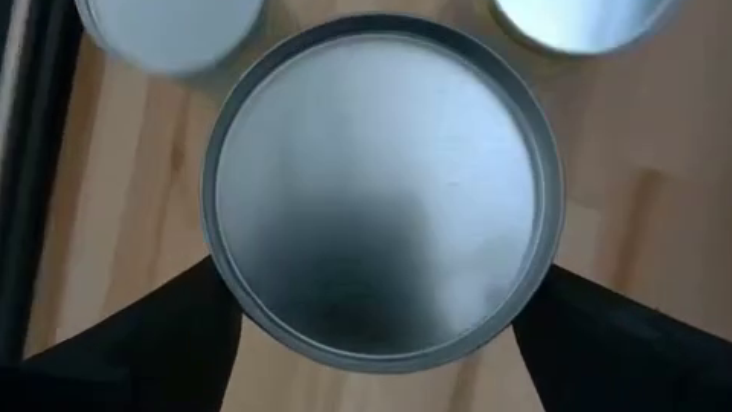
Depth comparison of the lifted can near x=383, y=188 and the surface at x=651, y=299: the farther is the surface at x=651, y=299.
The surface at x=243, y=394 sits two hundred sixty-three millimetres from the camera.
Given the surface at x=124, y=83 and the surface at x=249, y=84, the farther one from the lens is the surface at x=124, y=83.
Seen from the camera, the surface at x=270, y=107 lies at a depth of ninety-three millimetres.
